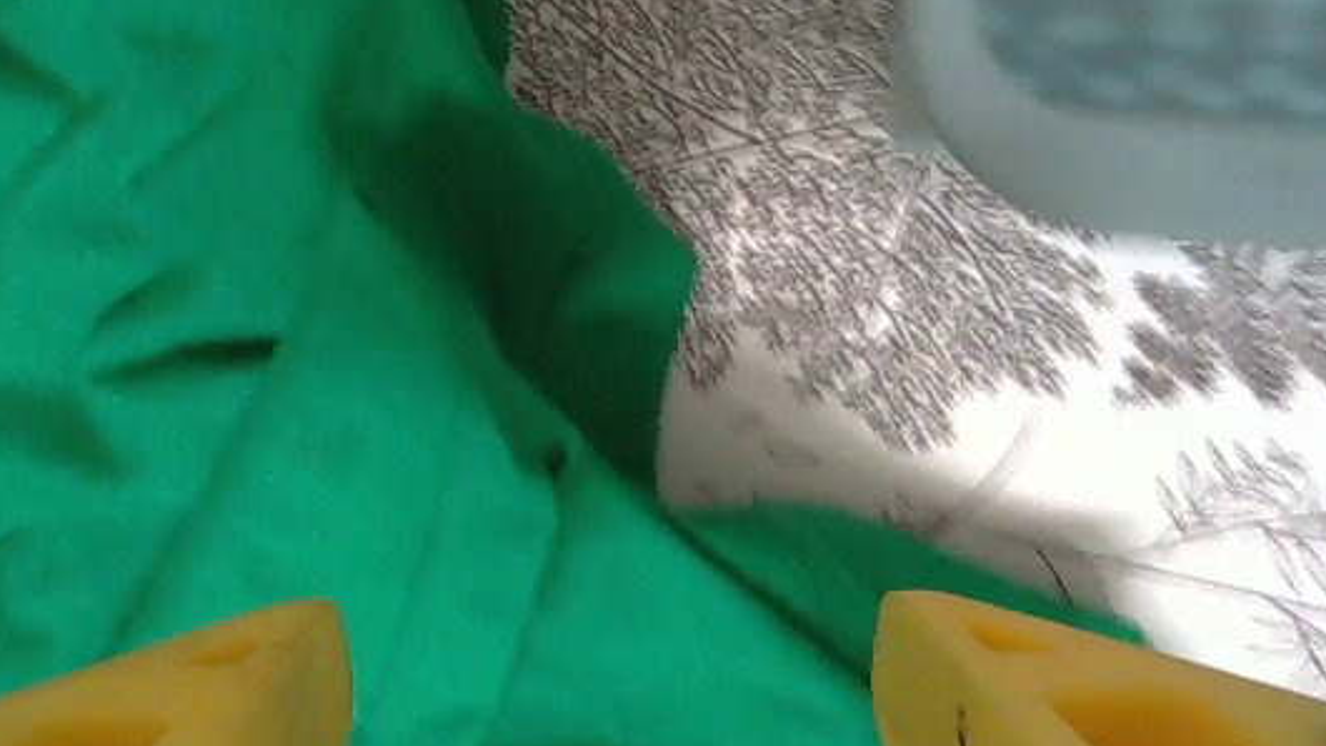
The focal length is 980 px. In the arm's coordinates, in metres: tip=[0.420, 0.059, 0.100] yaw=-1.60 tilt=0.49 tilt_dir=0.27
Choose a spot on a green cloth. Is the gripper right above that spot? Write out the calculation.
Green cloth: at (211, 306)
Where the gripper would land: (667, 511)
Offset right in the picture ≈ -0.074 m
Offset up in the picture ≈ 0.033 m
Picture right, in the arm's axes = (cos(yaw), sin(yaw)) = (cos(-1.60), sin(-1.60)) = (-0.029, -1.000)
Picture up, in the arm's axes = (-sin(yaw), cos(yaw)) = (1.000, -0.029)
Move = offset right × picture right + offset up × picture up = -0.074 × (-0.029, -1.000) + 0.033 × (1.000, -0.029) = (0.035, 0.073) m
Goal = tip + move = (0.420, 0.059) + (0.035, 0.073) = (0.455, 0.132) m
Distance to move = √(0.035² + 0.073²) = 0.081 m
Lined up (within 0.02 m)? 0.081 ≥ 0.02, so no
